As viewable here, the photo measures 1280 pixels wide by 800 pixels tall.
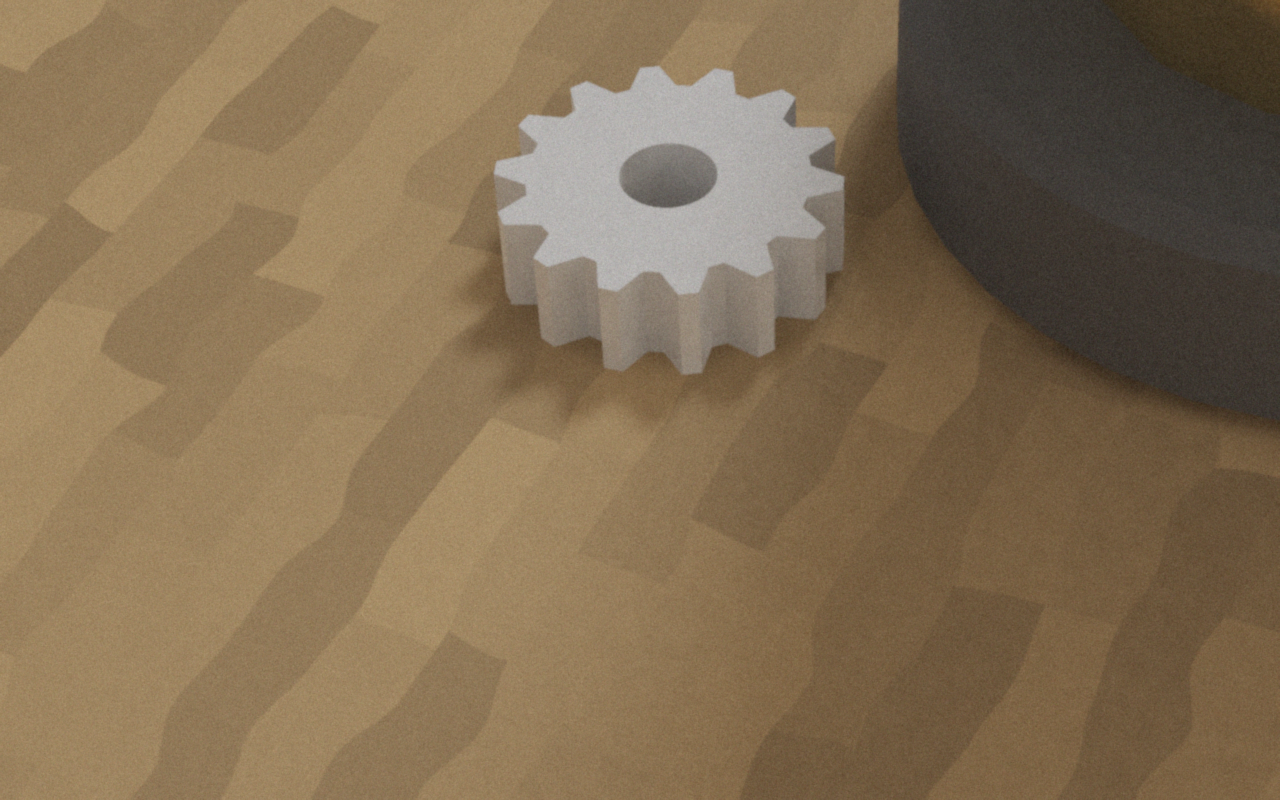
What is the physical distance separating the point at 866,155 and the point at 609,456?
77mm

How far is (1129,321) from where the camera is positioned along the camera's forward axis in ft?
1.297

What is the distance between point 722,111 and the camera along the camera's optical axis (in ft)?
1.411

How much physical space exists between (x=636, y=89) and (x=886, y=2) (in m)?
0.061

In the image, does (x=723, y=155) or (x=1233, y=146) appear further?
(x=723, y=155)

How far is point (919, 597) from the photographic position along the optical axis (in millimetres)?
380

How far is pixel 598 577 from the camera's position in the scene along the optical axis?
0.385m

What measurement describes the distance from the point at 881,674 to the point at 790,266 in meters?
0.071

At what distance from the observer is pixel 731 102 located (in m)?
0.431

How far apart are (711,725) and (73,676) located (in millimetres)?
87

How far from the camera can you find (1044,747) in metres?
0.361

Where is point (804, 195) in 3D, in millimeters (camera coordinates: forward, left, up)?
(415, -25, 31)

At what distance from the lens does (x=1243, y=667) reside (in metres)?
0.369

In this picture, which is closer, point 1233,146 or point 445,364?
point 1233,146

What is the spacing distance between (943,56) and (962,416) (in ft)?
0.175

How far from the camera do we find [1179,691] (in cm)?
36.6

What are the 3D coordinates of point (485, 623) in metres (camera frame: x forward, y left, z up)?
(0.380, 0.021, -0.031)

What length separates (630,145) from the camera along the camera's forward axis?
16.74 inches

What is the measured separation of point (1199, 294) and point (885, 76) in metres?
0.093

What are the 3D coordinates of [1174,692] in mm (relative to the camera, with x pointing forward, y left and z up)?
(366, -70, -39)
